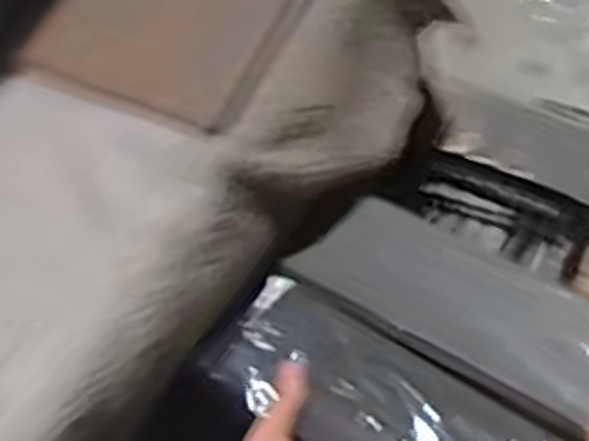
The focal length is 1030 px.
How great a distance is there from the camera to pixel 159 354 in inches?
26.53

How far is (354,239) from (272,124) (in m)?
0.101

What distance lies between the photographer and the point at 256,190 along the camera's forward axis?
683 mm

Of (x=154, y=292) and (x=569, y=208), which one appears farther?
(x=569, y=208)

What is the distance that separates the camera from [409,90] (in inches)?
30.24

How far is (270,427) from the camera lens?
67.4 cm

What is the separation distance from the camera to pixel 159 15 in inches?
31.60

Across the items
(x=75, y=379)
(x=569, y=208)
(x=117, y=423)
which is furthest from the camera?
(x=569, y=208)

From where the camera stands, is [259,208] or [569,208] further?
[569,208]

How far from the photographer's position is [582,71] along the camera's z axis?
1840 millimetres

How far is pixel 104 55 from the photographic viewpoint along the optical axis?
0.770 m

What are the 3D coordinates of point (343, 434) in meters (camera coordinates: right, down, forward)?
(0.033, 0.137, 0.673)

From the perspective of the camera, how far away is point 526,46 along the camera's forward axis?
6.124 feet

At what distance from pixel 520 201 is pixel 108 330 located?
460 mm

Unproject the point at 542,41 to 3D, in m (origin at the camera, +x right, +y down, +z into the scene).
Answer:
(0.460, -0.335, 1.860)

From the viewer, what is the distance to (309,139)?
715 mm

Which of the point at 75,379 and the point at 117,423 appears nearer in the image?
the point at 75,379

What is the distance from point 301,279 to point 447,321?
4.69 inches

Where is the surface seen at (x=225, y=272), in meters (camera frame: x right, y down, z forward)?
(-0.044, 0.033, 0.696)

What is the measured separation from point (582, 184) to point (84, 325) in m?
0.538

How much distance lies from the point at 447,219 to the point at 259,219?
37.9 cm

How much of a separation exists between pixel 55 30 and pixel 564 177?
1.633ft

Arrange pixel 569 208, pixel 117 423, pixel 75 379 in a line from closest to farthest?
pixel 75 379 → pixel 117 423 → pixel 569 208
